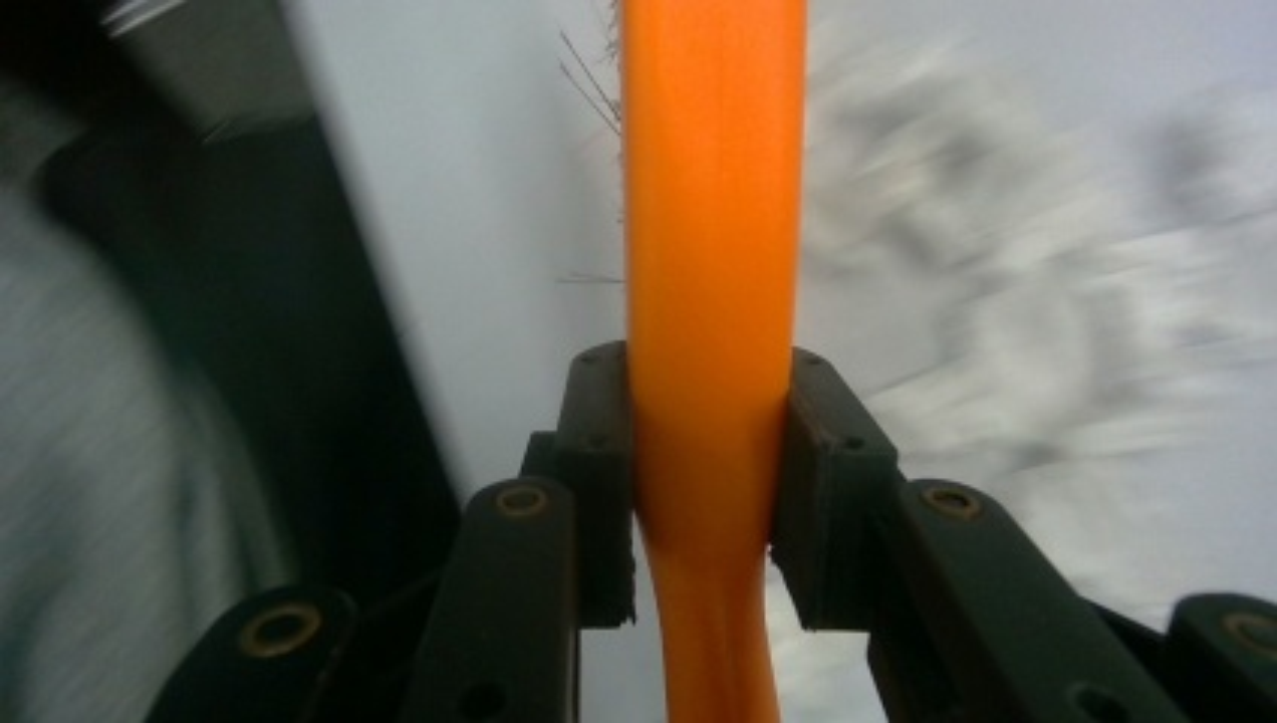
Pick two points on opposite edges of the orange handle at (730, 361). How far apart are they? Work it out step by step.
True size: about 2.1 cm
Edges: (630, 361), (787, 361)
Size in the image = 787 - 630 = 157 px
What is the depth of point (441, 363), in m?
0.231
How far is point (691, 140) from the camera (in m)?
0.078
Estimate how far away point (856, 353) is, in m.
0.214
